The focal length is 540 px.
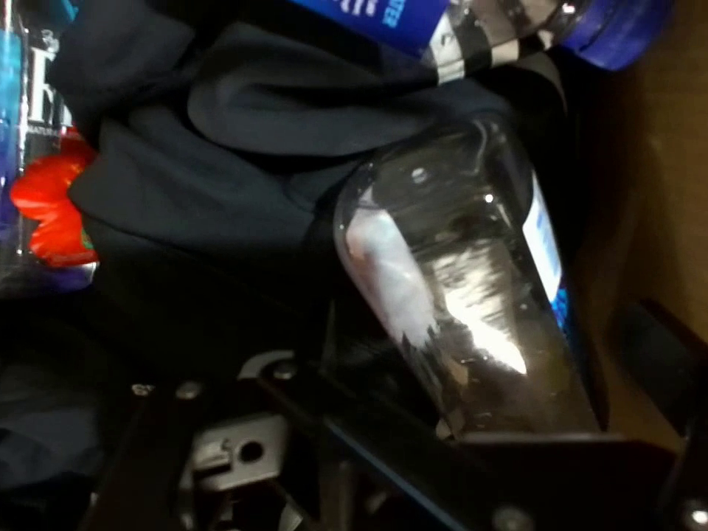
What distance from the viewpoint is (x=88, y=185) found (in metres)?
0.198

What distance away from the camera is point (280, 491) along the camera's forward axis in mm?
114

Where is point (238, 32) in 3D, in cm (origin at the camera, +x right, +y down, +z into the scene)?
(-3.6, -7.3, 17.2)

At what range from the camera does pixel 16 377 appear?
224 millimetres

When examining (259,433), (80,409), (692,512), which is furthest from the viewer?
(80,409)

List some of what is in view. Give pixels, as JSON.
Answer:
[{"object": "clear bottle", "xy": [468, 273]}, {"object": "red wrapper", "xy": [59, 206]}]

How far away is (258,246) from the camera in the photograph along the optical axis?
0.631ft

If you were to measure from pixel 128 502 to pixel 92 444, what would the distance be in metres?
0.156

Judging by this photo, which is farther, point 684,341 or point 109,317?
point 109,317

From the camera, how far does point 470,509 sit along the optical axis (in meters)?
0.070

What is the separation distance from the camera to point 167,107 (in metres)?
0.190

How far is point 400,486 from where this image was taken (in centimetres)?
7.8

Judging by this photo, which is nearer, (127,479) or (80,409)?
(127,479)

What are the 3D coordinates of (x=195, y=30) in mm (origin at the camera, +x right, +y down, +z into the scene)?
(-52, -77, 181)

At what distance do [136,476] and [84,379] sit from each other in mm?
157

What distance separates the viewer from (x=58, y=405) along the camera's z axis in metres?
0.221

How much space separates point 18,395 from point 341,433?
0.187m

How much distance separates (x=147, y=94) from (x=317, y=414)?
14.5cm
